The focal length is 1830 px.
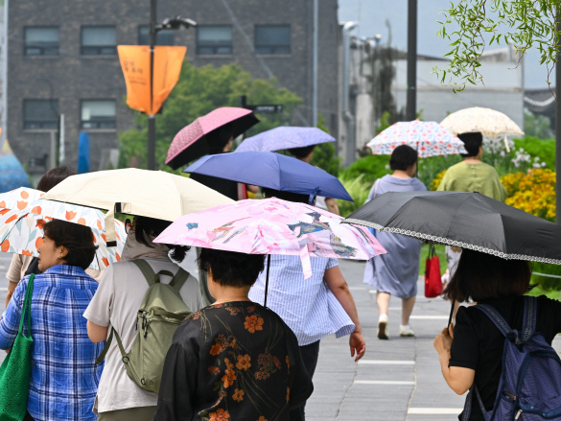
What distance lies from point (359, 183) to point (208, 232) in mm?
37797

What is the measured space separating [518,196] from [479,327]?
19.9 meters

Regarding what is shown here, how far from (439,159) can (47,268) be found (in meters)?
33.3

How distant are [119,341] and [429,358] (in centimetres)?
965

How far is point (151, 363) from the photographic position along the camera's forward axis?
6.69 metres

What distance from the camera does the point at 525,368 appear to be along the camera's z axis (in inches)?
248

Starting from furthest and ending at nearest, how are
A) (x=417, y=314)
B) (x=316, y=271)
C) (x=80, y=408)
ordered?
(x=417, y=314), (x=316, y=271), (x=80, y=408)

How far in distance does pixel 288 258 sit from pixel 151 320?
2.65 metres

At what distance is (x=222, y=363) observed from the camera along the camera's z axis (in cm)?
587

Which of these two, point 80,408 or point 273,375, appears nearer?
point 273,375

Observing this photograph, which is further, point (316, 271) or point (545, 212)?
point (545, 212)

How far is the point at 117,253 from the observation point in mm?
9544

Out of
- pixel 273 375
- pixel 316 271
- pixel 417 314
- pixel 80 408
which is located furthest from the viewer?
pixel 417 314

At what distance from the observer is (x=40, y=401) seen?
7.72m

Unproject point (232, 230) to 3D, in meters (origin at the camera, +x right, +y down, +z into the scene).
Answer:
(-0.16, 0.07, 6.22)

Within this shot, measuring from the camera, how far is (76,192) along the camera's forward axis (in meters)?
7.46

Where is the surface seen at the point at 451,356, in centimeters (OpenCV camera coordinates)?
(60, 51, 645)

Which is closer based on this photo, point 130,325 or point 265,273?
point 130,325

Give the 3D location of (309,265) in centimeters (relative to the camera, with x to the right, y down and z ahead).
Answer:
(10, 18, 614)

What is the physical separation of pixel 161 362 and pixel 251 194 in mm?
7103

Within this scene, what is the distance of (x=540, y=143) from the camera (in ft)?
139

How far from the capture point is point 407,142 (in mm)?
20302

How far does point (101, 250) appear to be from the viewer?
9434 mm
